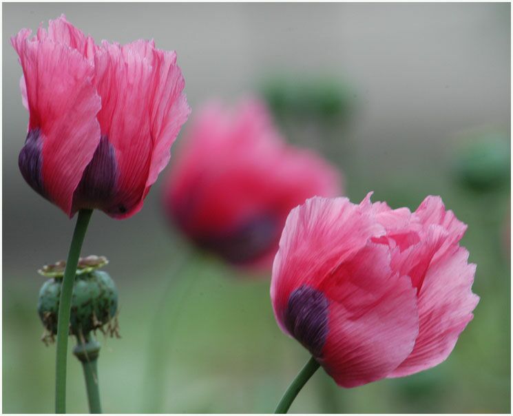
Query: how wide the pink poppy flower at <372, 286> is?
Result: 77 mm
Query: the green seed pod at <82, 299> broader than 16 mm
Result: Yes
Query: Can you measure the green seed pod at <82, 299> to the green flower stem at <67, 308>?
Result: 45 mm
Query: Estimate how far from the lens the pink poppy flower at <372, 286> is.
Result: 537 mm
